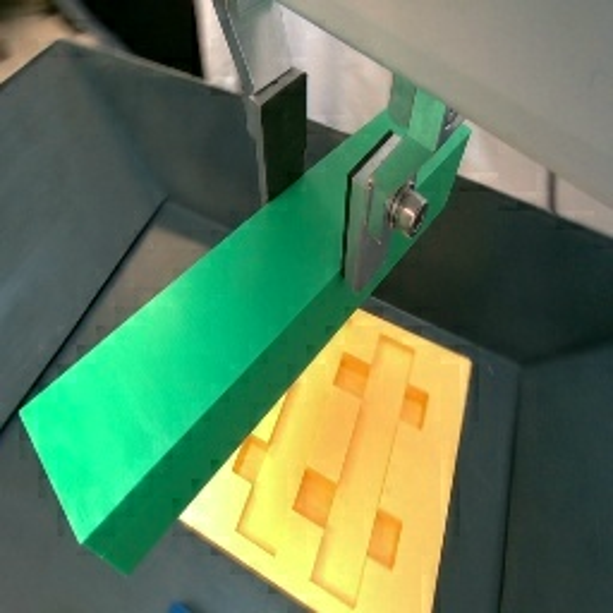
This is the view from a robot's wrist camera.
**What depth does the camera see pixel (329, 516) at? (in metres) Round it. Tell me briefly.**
Approximately 0.35 m.

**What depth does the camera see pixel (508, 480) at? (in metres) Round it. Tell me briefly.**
Approximately 0.40 m.

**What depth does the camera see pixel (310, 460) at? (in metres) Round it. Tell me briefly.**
Approximately 0.36 m.

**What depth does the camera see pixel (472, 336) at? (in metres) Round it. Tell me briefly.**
Approximately 0.47 m.

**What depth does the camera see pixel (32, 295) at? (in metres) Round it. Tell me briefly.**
Approximately 0.45 m.

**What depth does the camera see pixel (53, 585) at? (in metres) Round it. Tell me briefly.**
Approximately 0.36 m.

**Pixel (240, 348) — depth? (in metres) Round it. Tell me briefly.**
0.12 m from the camera.

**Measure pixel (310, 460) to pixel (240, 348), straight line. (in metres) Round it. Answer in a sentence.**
I get 0.26 m.

